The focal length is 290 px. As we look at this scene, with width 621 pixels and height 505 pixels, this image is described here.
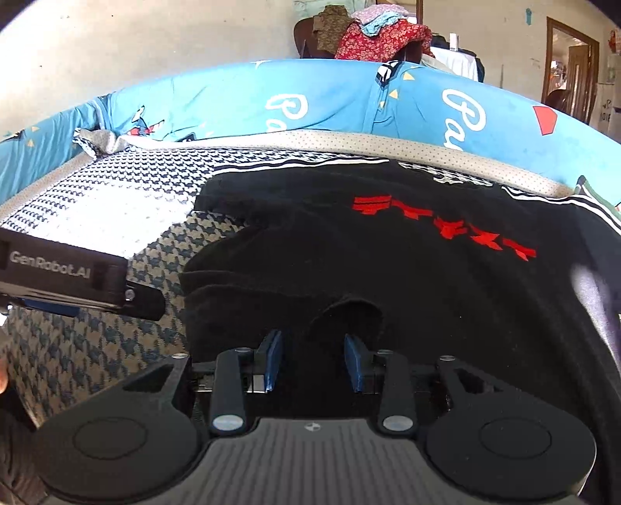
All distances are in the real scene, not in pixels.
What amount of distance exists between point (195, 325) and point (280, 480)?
6.28 inches

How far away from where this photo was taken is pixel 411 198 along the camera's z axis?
31.7 centimetres

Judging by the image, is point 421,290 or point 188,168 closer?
point 421,290

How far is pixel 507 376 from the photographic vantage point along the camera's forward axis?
149 millimetres

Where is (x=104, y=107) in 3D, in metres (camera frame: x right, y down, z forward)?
(-0.562, -0.439, 0.540)

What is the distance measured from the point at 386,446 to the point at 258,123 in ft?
1.762

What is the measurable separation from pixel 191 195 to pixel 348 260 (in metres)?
0.240

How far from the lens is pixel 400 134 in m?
0.435

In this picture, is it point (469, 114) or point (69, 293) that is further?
point (469, 114)

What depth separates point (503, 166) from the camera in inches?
15.11

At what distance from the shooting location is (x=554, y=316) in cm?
18.0

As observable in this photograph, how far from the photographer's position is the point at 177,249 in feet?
0.874

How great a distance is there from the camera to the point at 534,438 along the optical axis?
0.133 ft

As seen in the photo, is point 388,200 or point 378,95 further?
point 378,95

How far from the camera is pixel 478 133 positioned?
39.3 cm

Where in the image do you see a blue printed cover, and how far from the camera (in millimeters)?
(330, 101), 443 millimeters

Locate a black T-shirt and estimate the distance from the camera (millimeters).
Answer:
(408,264), 236 millimeters

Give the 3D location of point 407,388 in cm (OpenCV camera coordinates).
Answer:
(2.6, 3.2, 7.0)

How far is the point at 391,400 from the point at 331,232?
0.216 meters

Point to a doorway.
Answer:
(571, 70)
